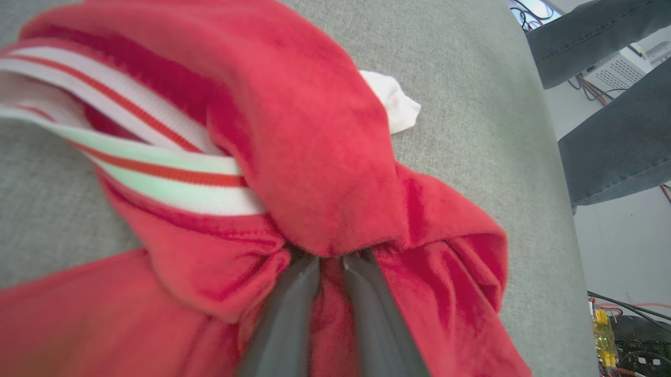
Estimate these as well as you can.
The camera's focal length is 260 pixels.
Question: The point at x=60, y=214: less than 4cm from camera? True or false?
Answer: False.

Question: distance camera the point at x=87, y=188
In cm, please. Digits only.
Answer: 7.4

Question: Judging from the image, how far is the point at x=87, y=188 from the point at x=80, y=182? In cm, please. Digits only.
Answer: 0.3

